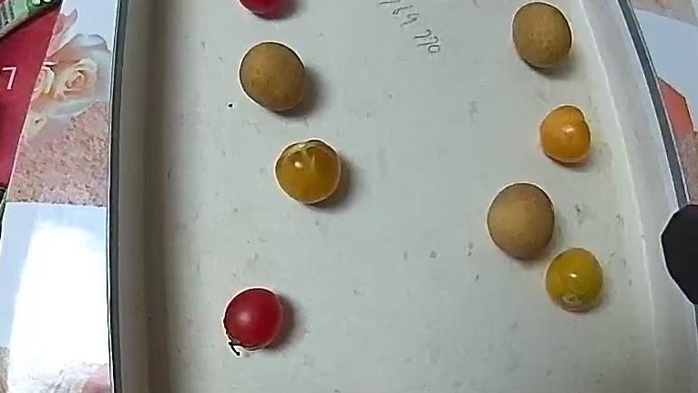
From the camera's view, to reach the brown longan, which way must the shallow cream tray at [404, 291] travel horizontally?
left

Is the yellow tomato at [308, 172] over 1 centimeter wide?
yes

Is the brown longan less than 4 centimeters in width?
yes

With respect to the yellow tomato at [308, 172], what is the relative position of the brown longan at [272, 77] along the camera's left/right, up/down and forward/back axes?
1.3 centimeters to the left, 3.6 centimeters up, 0.5 centimeters forward

